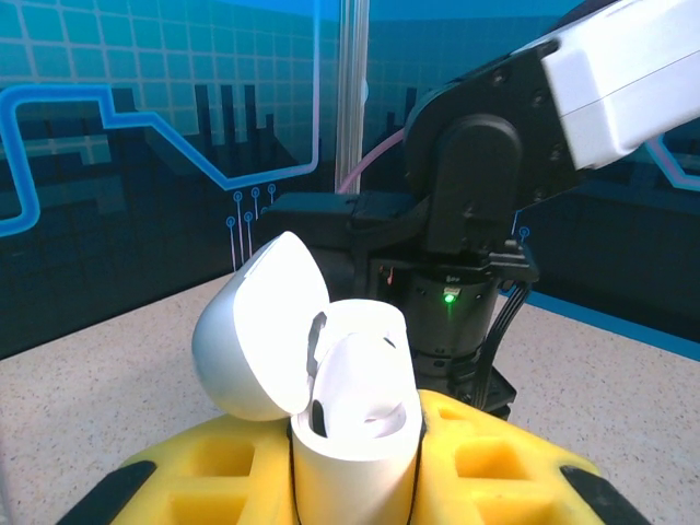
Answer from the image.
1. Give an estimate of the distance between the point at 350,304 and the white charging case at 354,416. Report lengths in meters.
~0.045 m
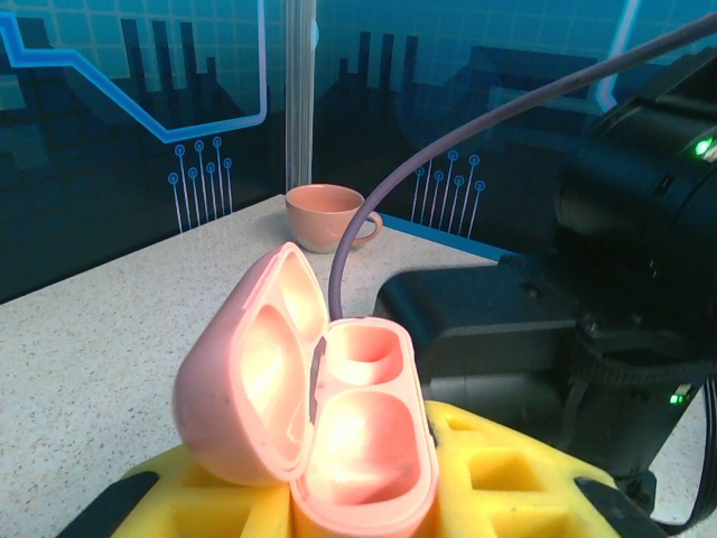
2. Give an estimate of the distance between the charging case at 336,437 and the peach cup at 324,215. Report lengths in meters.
~0.542 m
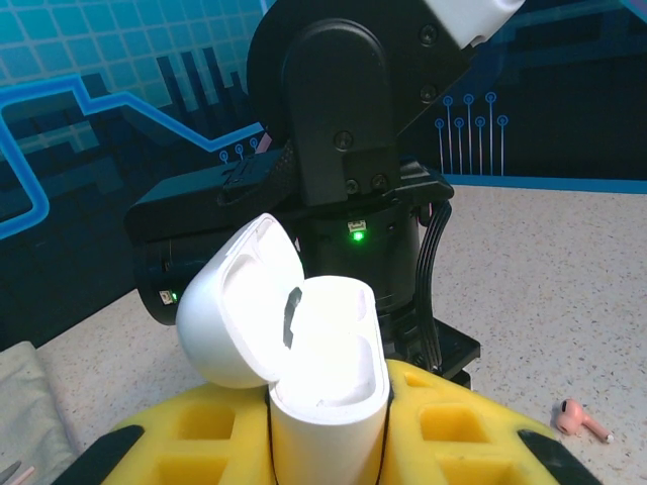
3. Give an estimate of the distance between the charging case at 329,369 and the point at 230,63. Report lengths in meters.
~0.710 m
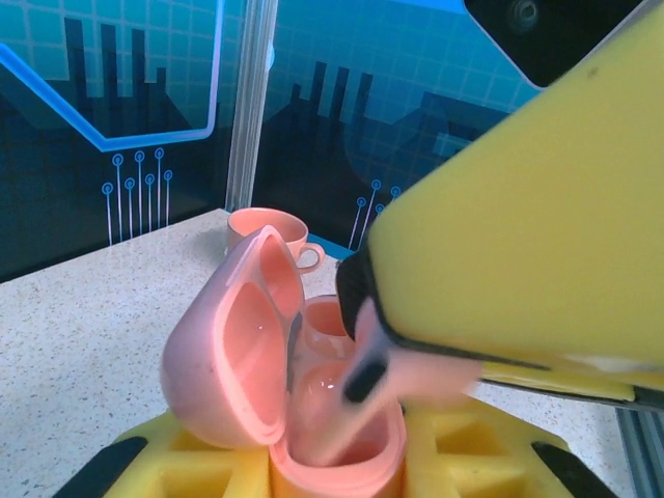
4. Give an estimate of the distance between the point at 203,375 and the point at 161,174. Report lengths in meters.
~0.666 m
